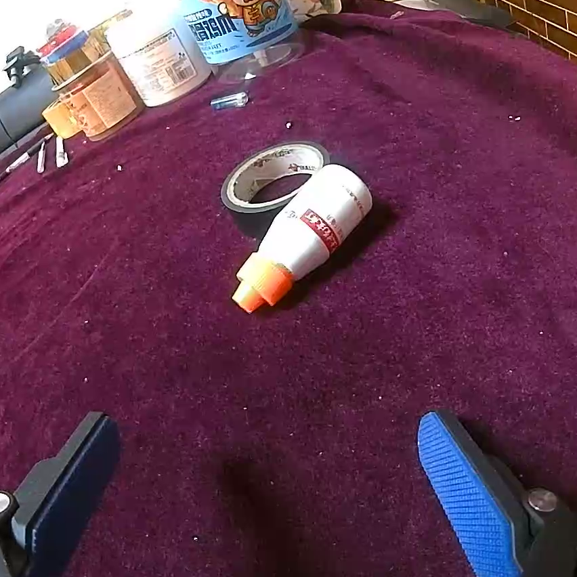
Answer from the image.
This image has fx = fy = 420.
Input: How wide do my fingers need to spread to hold the orange cap at (266, 280)? Reply in plain English.
Output: About 0.8 inches across.
Input: For a two-finger grasp, how wide is the white glue bottle at (334, 200)? Reply in plain English.
Output: 1.0 inches
Input: What's the physical length of the white glue bottle at (334, 200)? Reply in plain English.
Output: It's 2.7 inches long.
Input: Of the two, the black tape roll at (296, 157) and the orange cap at (266, 280), which is closest to the camera? Reply in plain English.
Output: The orange cap is closer.
